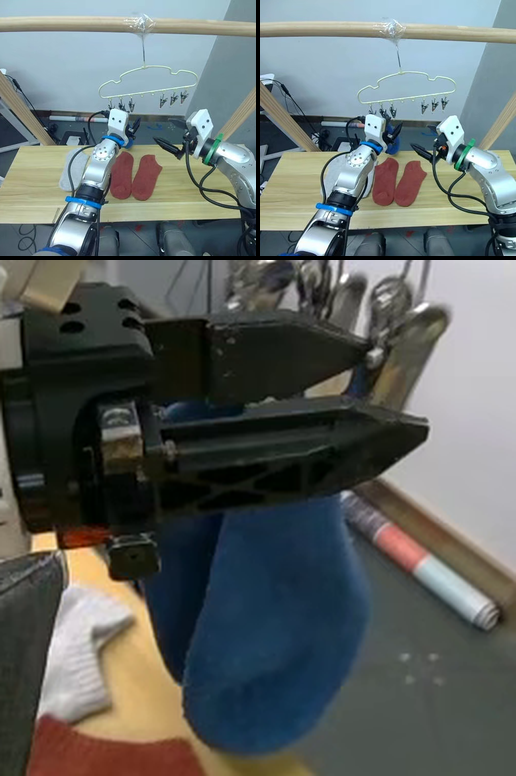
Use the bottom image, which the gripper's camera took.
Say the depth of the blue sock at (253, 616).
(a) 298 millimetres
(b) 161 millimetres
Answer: (a) 298 millimetres
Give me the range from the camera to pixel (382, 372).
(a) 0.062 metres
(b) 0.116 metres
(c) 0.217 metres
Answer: (c) 0.217 metres
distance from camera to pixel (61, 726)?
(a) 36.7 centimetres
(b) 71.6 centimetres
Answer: (a) 36.7 centimetres
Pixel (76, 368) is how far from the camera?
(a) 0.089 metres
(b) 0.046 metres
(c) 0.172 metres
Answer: (c) 0.172 metres
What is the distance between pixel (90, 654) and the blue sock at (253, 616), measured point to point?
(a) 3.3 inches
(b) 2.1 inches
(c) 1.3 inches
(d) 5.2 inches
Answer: (d) 5.2 inches
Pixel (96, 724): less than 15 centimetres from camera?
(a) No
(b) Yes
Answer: (a) No
